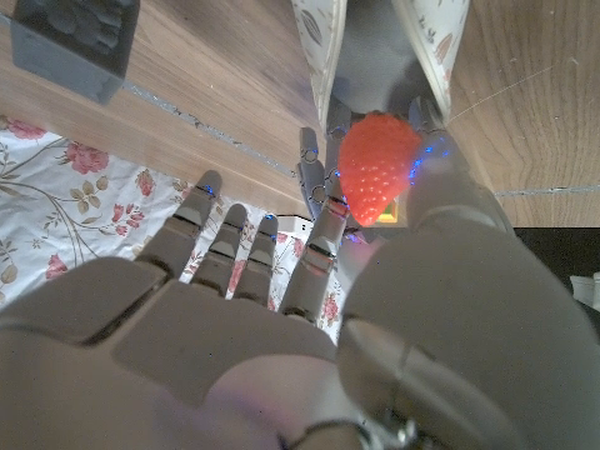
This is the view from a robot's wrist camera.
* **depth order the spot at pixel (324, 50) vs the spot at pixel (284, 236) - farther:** The spot at pixel (284, 236)
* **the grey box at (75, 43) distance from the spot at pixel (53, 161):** 36.9 cm
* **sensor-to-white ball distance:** Not visible
